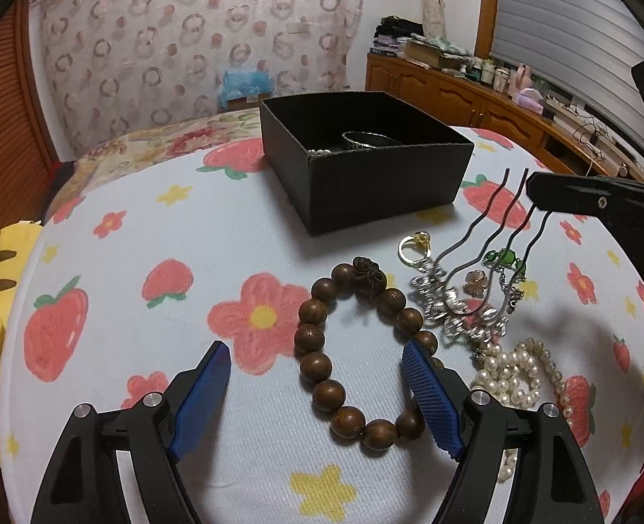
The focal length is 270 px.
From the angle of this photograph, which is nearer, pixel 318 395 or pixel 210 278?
pixel 318 395

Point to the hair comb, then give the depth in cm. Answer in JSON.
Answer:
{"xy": [489, 289], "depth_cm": 14.5}

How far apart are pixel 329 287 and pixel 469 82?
5.506 ft

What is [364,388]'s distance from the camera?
11.2cm

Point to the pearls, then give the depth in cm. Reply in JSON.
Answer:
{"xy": [517, 374], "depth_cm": 10.9}

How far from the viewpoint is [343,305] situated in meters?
0.141

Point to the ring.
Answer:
(413, 246)

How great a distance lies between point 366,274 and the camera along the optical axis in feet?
0.457

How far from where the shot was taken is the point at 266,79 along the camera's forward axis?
1.588 metres

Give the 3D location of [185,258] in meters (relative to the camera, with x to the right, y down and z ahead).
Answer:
(-0.087, -0.003, 0.159)

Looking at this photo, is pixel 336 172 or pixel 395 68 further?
pixel 395 68

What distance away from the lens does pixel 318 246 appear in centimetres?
16.8

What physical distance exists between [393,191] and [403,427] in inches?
5.39

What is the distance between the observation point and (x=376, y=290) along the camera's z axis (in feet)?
0.450

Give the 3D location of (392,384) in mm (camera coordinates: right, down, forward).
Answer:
(33, 56, 114)

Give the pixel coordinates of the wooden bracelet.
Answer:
[354,352]

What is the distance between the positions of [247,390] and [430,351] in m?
0.086

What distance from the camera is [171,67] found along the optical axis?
1.268m

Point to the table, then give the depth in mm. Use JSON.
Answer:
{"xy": [142, 237], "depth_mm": 171}

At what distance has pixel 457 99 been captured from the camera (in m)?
1.213

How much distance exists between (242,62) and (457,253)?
2.033 meters
